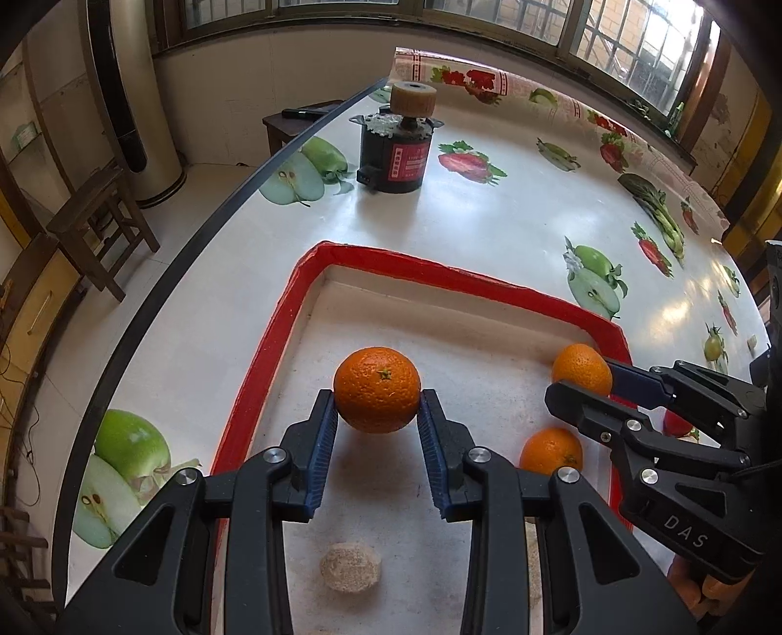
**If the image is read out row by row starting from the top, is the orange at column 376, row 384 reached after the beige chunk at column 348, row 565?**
no

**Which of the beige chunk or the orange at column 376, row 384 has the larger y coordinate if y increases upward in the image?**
the orange

